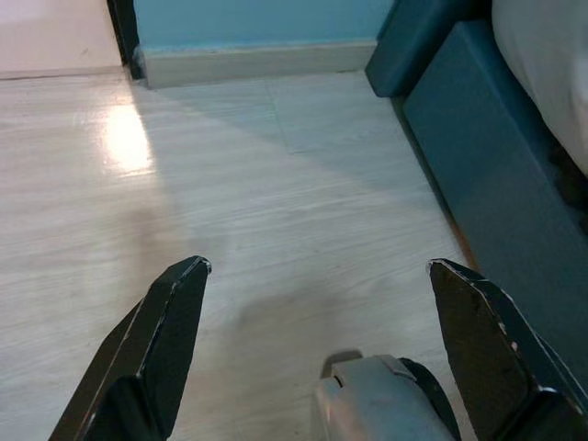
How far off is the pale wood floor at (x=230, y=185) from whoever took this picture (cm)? Its depth is about 64.2 centimetres.
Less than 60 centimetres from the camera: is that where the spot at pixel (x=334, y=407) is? Yes
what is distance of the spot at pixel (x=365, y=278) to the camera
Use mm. 620 millimetres from the camera.
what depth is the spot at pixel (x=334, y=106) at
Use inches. Estimated at 31.1 inches.
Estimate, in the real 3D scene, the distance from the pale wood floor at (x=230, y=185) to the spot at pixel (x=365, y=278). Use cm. Approximately 27.9 centimetres.
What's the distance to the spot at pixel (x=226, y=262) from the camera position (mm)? It's roughly 582 millimetres from the lens.
